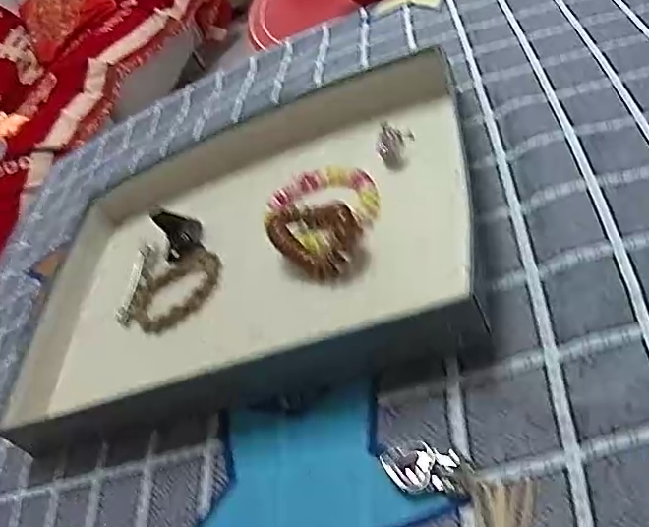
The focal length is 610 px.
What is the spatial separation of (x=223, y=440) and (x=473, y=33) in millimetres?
331

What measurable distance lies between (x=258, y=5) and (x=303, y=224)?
40.15 inches

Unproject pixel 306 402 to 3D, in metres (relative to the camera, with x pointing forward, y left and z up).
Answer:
(0.258, 0.008, -0.060)

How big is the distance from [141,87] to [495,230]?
174.3 cm

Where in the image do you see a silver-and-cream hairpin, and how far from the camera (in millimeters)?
[487,526], 184 millimeters

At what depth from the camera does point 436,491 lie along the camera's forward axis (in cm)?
20.0

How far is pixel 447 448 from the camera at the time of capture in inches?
8.26

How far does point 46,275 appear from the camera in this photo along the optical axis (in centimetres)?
50.0

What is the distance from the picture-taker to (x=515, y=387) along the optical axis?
0.700 ft

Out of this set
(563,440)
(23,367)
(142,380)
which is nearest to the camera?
(563,440)

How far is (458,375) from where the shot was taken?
0.753 feet

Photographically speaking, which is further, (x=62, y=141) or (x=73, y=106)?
(x=73, y=106)

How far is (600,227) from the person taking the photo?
24.3 cm

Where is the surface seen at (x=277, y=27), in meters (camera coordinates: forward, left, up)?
(1.015, 0.093, 0.419)

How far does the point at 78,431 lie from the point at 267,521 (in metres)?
0.134

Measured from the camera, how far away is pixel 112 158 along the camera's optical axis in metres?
0.601

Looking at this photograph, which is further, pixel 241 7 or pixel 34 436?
pixel 241 7

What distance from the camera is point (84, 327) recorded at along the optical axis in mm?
396

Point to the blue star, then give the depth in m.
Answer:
(305,492), 0.228 m
